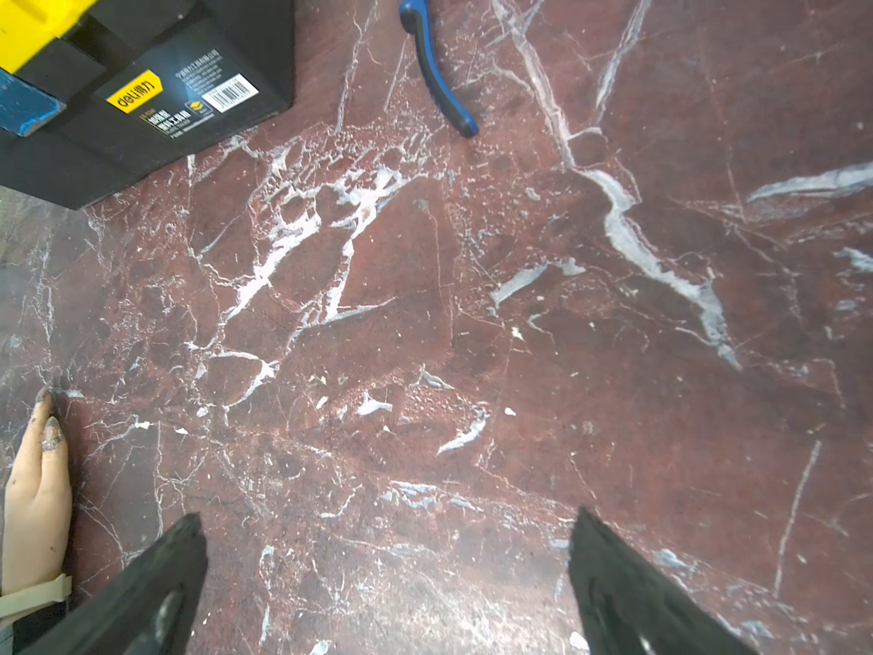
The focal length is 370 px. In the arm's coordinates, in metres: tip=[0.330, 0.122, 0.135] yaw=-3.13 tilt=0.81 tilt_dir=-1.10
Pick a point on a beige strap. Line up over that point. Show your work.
Beige strap: at (29, 596)
Going straight down, the gripper lands at: (482, 473)
Error right in the picture ≈ -0.376 m
Error up in the picture ≈ -0.109 m
Picture right, in the arm's axes = (cos(yaw), sin(yaw)) = (cos(-3.13), sin(-3.13)) = (-1.000, -0.012)
Picture up, in the arm's axes = (-sin(yaw), cos(yaw)) = (0.012, -1.000)
Move = error right × picture right + error up × picture up = -0.376 × (-1.000, -0.012) + (-0.109) × (0.012, -1.000) = (0.375, 0.114) m
Target = tip + move = (0.330, 0.122) + (0.375, 0.114) = (0.705, 0.236) m
Length of the move = √(0.375² + 0.114²) = 0.392 m
Lined up before moving (within 0.02 m)? 0.392 ≥ 0.02, so no
